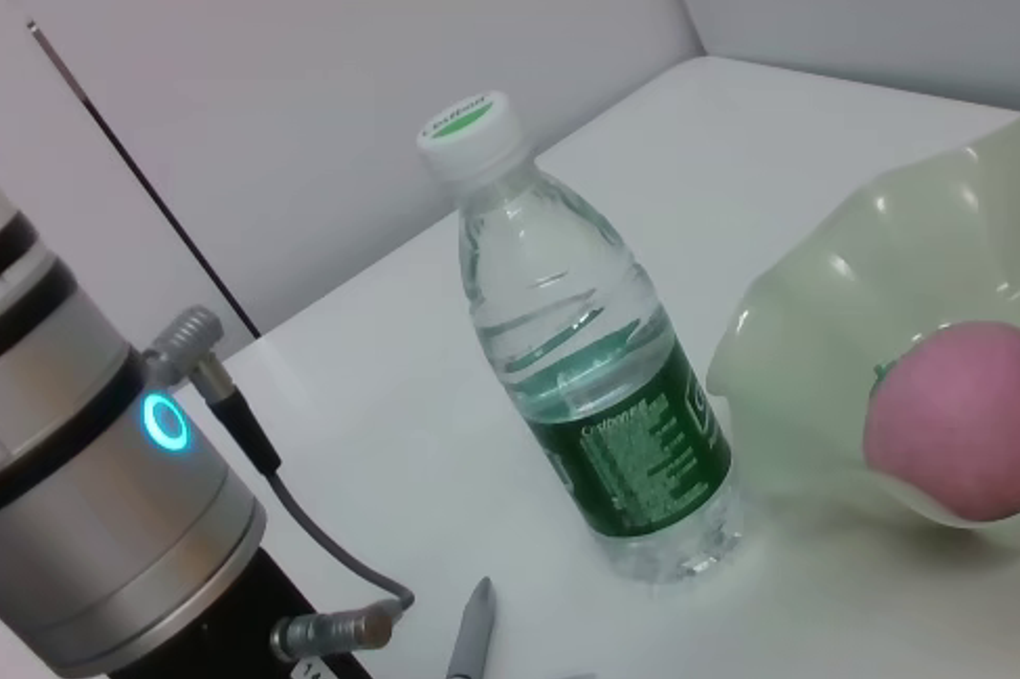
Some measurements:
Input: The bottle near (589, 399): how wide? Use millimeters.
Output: 59 millimeters
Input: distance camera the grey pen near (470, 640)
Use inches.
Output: 18.3 inches
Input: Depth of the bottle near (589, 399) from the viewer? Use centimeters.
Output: 40.7 centimeters
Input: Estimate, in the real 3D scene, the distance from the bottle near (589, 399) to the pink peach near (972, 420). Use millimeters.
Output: 118 millimeters
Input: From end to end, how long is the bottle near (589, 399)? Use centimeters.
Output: 17.9 centimeters
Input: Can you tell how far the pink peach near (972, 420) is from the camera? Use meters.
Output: 0.377 meters
